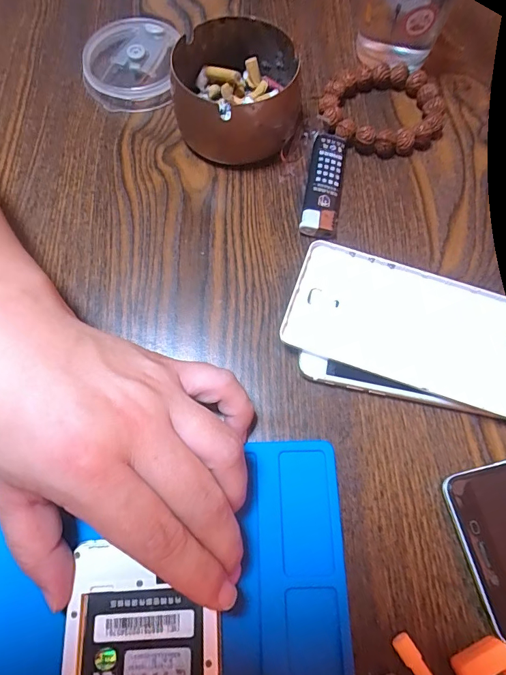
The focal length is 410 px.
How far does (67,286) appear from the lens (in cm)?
25.9

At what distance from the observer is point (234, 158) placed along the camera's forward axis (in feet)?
0.95

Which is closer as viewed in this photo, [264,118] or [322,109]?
[264,118]

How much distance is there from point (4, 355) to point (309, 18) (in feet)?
1.22

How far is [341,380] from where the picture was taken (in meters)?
0.23

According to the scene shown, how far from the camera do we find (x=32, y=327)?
0.19 metres

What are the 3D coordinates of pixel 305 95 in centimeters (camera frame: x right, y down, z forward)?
(4.0, -18.5, 31.4)

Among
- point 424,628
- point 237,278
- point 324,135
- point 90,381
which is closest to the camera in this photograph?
point 90,381

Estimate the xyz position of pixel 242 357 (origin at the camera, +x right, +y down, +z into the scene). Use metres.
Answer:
(-0.006, 0.012, 0.245)

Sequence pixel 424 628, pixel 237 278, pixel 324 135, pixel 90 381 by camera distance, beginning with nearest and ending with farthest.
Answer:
1. pixel 90 381
2. pixel 424 628
3. pixel 237 278
4. pixel 324 135

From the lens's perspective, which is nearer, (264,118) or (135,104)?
(264,118)

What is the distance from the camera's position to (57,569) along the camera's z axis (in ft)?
0.61

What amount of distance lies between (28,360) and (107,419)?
1.77 inches

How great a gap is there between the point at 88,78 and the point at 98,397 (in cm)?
27.3

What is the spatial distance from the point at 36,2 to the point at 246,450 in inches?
16.14

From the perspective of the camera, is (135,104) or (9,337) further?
(135,104)

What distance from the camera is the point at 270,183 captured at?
0.949 ft

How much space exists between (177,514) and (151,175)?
0.23 m

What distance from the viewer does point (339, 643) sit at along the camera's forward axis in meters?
0.19

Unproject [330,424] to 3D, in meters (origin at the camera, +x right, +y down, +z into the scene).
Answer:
(0.043, 0.049, 0.231)

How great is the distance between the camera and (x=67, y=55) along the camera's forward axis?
344 mm

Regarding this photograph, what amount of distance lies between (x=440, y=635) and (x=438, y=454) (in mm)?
84

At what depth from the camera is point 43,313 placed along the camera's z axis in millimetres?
198
